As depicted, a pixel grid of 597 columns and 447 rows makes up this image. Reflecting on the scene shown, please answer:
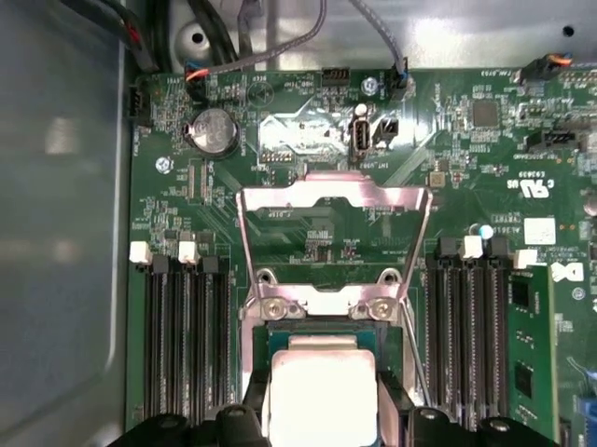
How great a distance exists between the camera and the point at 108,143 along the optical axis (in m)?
0.158

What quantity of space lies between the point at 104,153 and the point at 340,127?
0.103 m

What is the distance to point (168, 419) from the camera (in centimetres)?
9.9

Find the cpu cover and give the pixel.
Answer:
(336, 196)

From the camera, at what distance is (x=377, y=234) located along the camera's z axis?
16.5 centimetres

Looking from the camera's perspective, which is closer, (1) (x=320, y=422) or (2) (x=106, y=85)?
(1) (x=320, y=422)

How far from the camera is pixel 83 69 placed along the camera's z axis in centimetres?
14.0

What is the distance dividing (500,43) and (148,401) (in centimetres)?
23.8

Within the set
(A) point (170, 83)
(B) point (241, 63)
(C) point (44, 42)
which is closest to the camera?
(C) point (44, 42)

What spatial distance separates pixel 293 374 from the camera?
14.2cm

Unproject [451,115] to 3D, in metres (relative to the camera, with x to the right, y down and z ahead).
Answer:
(0.070, -0.051, 0.167)

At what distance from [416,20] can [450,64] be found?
1.11 inches

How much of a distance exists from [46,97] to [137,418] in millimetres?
136

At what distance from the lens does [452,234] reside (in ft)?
0.537

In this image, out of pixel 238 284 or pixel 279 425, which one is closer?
pixel 279 425

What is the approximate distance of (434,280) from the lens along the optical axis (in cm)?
15.9

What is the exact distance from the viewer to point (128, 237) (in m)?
0.170

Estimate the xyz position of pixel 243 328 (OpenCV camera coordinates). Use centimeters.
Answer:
(-2.4, 4.4, 16.3)

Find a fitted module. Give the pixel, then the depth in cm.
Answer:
[522,345], 14.5 cm
